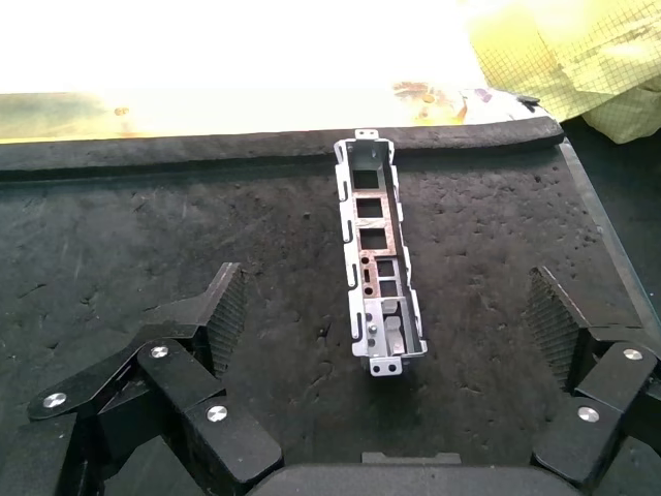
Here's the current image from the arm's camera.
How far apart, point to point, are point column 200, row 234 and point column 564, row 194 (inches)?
8.6

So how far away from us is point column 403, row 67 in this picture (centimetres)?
37.0

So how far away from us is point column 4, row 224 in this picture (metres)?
0.244

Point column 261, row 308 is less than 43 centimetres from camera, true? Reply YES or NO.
YES

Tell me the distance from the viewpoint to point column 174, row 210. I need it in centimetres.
25.3

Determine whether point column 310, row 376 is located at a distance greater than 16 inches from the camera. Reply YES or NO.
NO

